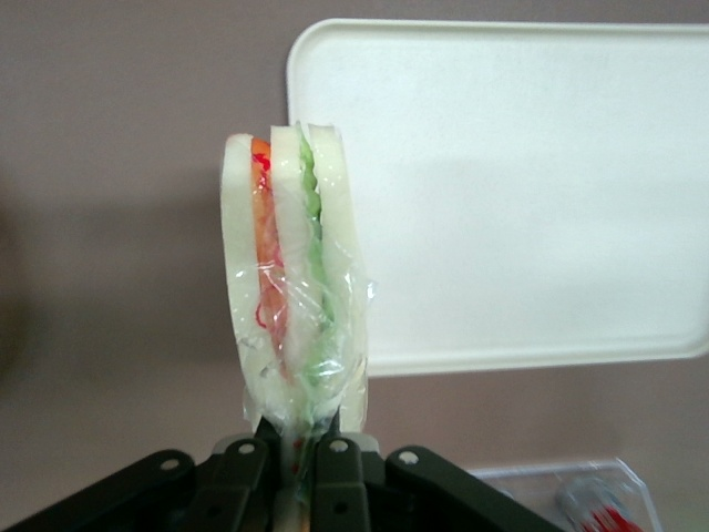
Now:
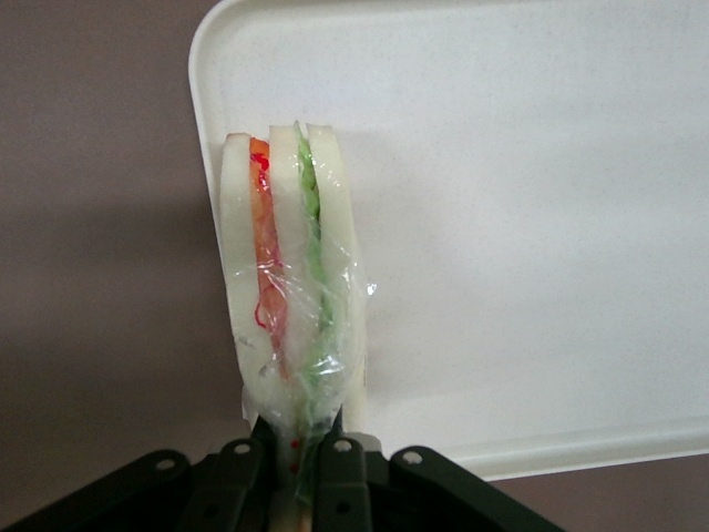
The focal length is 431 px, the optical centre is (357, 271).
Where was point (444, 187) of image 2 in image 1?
[444, 159]
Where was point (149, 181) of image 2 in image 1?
hidden
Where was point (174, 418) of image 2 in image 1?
hidden
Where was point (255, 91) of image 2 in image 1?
[326, 83]
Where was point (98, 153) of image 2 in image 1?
[215, 115]
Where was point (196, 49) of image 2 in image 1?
[292, 52]
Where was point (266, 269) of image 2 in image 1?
moved
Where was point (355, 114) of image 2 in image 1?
[389, 104]
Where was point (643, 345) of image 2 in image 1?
[570, 281]
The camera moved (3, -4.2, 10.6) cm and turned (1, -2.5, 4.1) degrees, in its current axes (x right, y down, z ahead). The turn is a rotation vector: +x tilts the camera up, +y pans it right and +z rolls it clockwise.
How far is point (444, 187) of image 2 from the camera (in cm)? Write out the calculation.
In image 1: (444, 159)
Lens distortion: small
Corrected for the turn = (444, 159) rotated by (-1, 2.5, -4.1) degrees = (455, 159)
Parallax in y = 159 - 187 = -28 px
Pixels from centre = 159 - 271 = -112 px
Depth = (focal length * move down - pixels from centre * move ahead) / parallax = (431 * (-4.2) - (-112) * 10.6) / (-28) = (-1810.2 - (-1187.2)) / (-28) = -623 / (-28) = 22.2 cm
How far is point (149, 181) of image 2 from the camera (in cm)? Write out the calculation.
In image 1: hidden, so can't triangulate
Depth ~ 21.0 cm
